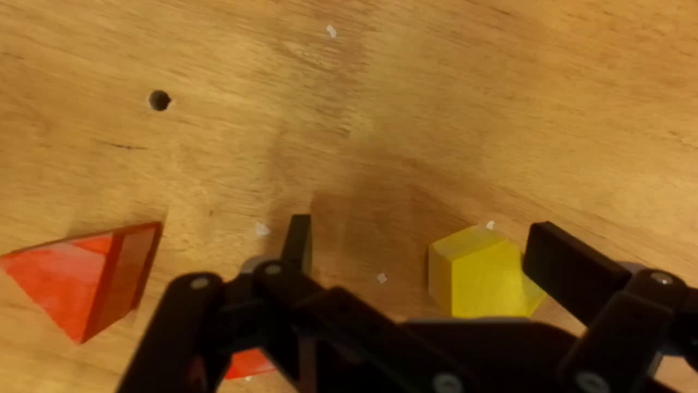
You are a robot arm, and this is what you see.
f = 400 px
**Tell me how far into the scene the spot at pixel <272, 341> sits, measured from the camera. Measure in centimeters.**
11.5

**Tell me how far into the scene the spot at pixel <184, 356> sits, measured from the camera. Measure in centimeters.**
8.1

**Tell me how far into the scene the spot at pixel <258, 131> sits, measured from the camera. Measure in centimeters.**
19.0

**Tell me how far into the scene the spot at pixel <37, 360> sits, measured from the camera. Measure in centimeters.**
19.5

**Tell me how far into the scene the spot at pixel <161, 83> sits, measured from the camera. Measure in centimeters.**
18.7

